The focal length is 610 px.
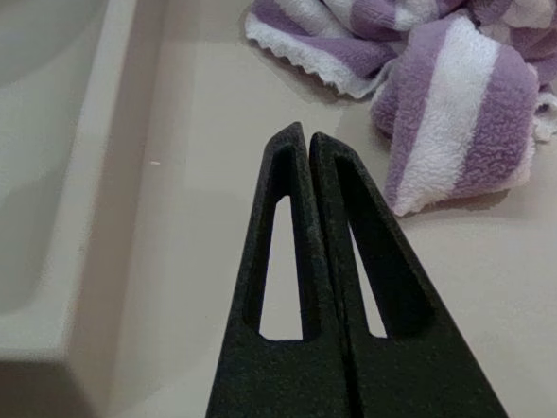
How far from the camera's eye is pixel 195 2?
382 millimetres

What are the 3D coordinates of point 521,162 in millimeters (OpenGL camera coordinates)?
(111, 22, -279)

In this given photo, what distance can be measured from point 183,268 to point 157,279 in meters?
0.013

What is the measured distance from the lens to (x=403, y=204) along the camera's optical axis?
0.923ft

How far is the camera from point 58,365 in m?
0.202

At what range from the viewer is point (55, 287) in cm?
21.1

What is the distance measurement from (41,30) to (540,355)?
343mm

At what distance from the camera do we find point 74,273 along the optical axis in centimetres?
21.5

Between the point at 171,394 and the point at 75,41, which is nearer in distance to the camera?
the point at 171,394

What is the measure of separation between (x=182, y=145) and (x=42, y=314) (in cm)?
13.5

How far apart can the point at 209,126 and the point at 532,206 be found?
0.560ft

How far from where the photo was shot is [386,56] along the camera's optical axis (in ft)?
1.036

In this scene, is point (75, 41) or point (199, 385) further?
point (75, 41)

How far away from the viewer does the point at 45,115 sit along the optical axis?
0.345 metres

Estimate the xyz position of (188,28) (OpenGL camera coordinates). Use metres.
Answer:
(-0.055, 0.111, -0.369)

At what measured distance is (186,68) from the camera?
34.8 cm

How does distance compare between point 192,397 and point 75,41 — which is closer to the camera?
point 192,397

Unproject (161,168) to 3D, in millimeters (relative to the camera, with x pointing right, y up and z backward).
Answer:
(-60, 21, -308)

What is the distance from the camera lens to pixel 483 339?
265 mm

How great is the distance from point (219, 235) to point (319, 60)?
0.358 feet

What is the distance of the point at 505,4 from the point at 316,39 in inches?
3.81
